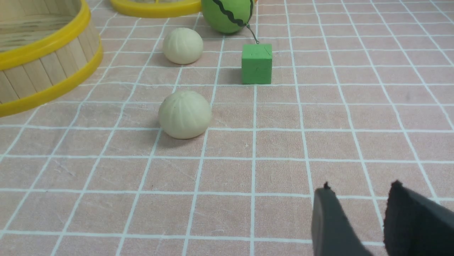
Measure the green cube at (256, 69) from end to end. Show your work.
Actual size ~ 4.9 cm
Edge pixels: (256, 44), (256, 84)
Apparent size = 84 - 44 = 40 px
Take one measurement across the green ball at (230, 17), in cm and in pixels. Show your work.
Actual size ~ 6.9 cm
Edge pixels: (204, 17), (250, 17)
Apparent size = 250 - 204 = 46 px
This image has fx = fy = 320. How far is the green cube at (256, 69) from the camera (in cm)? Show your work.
Distance = focal length * actual size / apparent size = 320 * 4.9 / 40 = 39.2 cm
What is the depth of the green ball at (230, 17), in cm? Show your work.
Distance = focal length * actual size / apparent size = 320 * 6.9 / 46 = 48.0 cm
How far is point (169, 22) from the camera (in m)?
0.544
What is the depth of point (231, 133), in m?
0.335
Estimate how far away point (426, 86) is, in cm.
37.7
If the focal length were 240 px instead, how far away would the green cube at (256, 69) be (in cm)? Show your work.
Distance = focal length * actual size / apparent size = 240 * 4.9 / 40 = 29.4 cm
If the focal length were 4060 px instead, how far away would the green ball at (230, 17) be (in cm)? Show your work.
Distance = focal length * actual size / apparent size = 4060 * 6.9 / 46 = 609.0 cm
